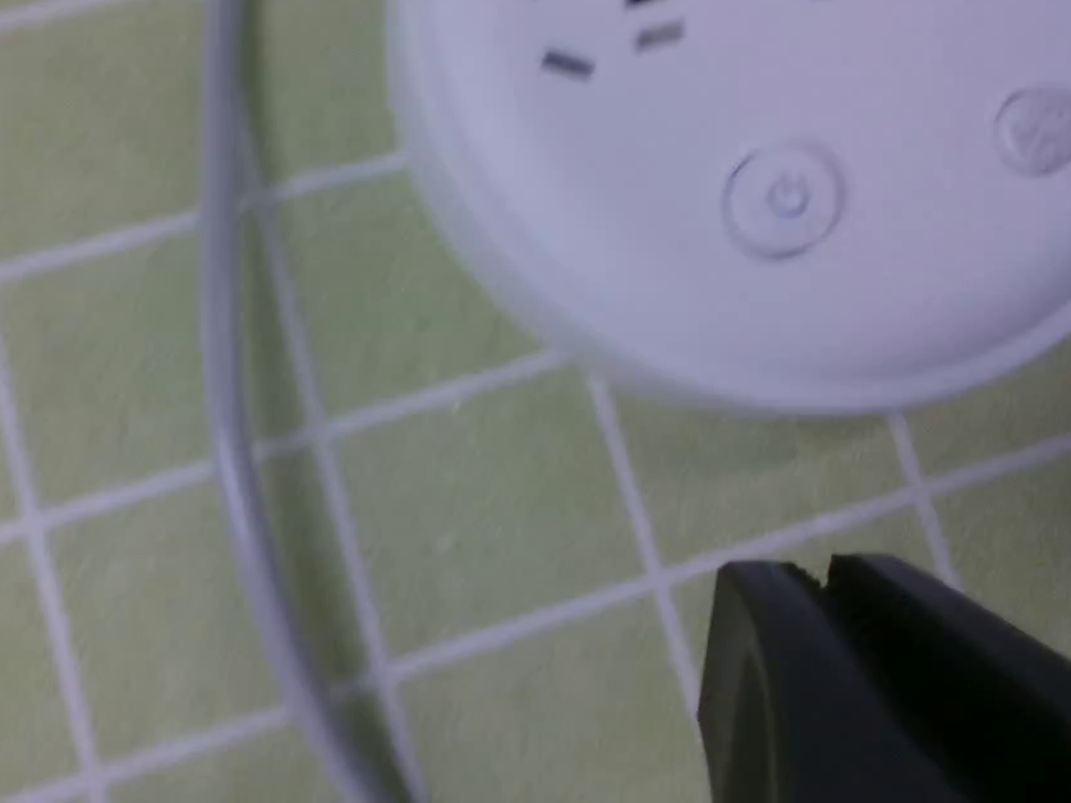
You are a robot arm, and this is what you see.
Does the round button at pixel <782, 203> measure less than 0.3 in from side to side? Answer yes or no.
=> No
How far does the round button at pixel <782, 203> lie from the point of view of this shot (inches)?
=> 6.7
